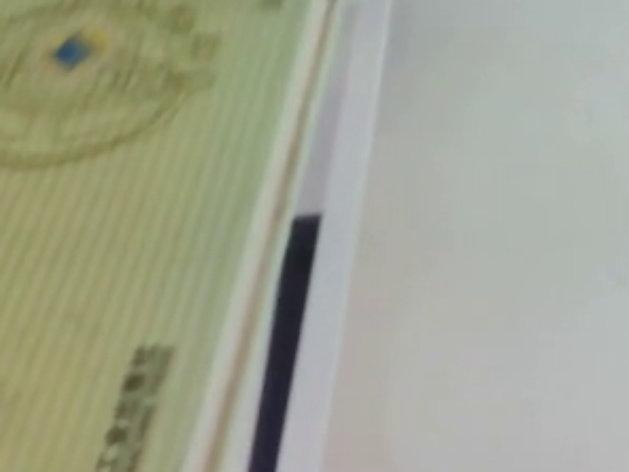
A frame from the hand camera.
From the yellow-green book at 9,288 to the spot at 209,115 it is 5.5 centimetres.
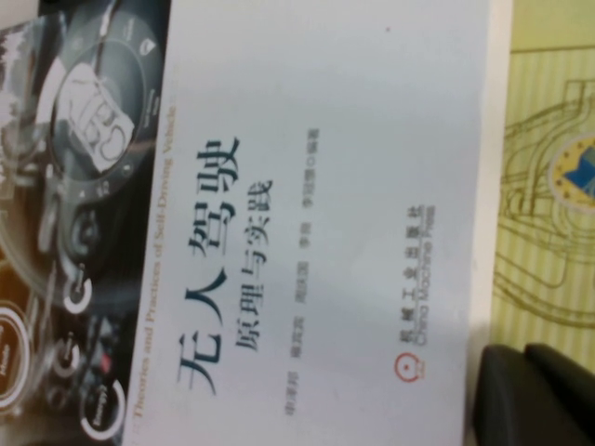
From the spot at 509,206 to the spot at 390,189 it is 2.9 centimetres.
